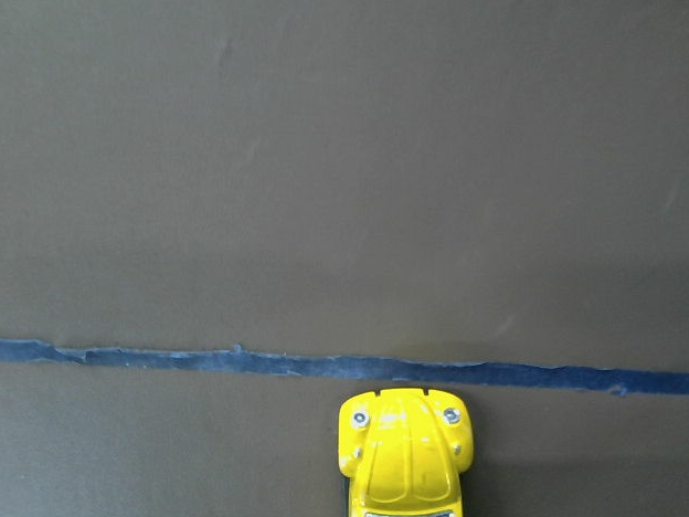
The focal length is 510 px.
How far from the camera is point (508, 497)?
207 millimetres

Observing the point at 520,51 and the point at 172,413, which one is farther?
the point at 172,413

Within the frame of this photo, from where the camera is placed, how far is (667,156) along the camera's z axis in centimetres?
16.9

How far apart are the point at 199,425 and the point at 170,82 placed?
0.125m

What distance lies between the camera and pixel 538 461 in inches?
7.96

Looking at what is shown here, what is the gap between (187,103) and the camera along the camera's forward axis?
0.537ft

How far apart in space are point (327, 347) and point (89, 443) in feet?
0.333

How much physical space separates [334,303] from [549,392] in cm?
8.9

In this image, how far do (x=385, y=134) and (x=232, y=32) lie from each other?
0.056 metres

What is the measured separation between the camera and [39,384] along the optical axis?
0.192 m

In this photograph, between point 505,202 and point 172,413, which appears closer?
point 505,202

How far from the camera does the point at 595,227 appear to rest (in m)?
0.176

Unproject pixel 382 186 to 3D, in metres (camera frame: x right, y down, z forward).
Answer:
(0.013, -0.024, 0.172)

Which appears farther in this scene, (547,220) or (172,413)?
(172,413)

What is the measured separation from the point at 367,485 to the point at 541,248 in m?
0.101

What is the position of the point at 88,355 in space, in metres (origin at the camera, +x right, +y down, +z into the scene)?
(-0.094, 0.035, 0.189)

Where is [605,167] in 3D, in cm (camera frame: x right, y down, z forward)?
(8.7, -3.0, 17.0)

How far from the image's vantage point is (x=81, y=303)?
0.183 metres

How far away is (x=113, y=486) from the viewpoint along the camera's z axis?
0.206 meters

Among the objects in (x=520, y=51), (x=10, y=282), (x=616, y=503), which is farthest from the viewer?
(x=616, y=503)

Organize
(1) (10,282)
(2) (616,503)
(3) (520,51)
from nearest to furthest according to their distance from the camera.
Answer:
(3) (520,51)
(1) (10,282)
(2) (616,503)

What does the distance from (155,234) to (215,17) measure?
7.3 cm

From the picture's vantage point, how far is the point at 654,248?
0.178 m
